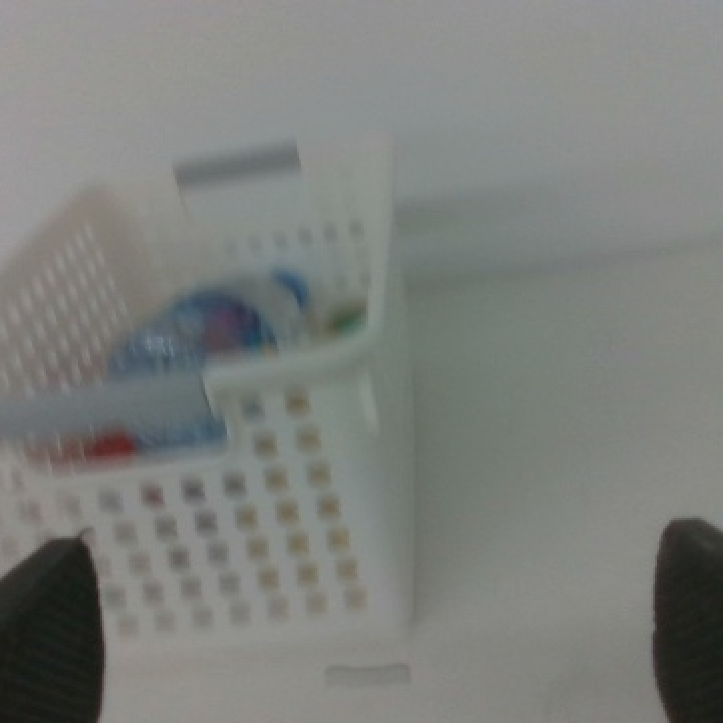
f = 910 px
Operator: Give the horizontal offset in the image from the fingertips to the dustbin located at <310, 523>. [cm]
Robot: It comes to 1.7 centimeters left.
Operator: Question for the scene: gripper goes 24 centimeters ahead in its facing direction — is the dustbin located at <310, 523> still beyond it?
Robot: No
